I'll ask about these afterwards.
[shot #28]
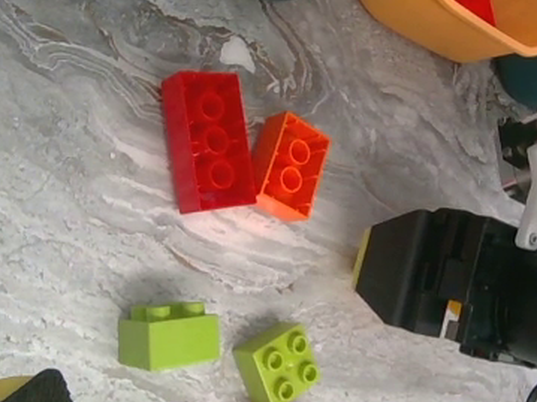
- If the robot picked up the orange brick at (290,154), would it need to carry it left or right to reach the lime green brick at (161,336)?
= left
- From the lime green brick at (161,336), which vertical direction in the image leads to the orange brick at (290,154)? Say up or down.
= up
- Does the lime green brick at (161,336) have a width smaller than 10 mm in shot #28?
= No.
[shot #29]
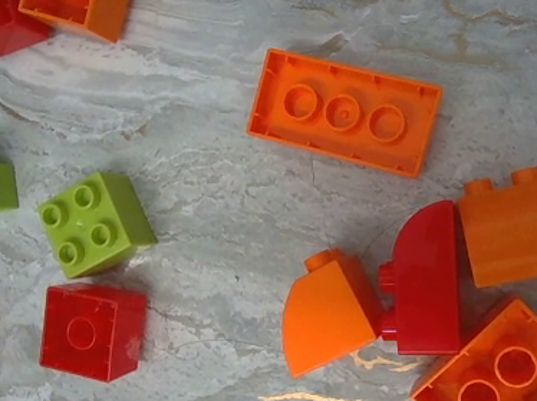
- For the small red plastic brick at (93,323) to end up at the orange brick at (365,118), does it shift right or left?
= right
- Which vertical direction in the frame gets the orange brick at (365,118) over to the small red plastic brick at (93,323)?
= down
